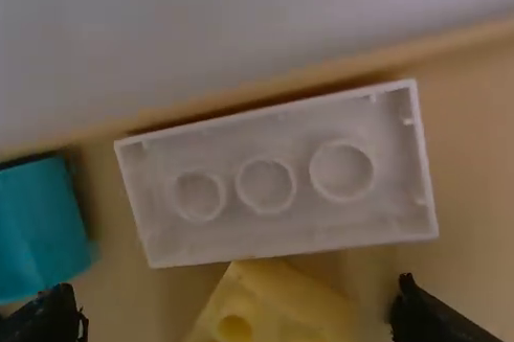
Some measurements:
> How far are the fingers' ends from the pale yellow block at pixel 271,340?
0.012m
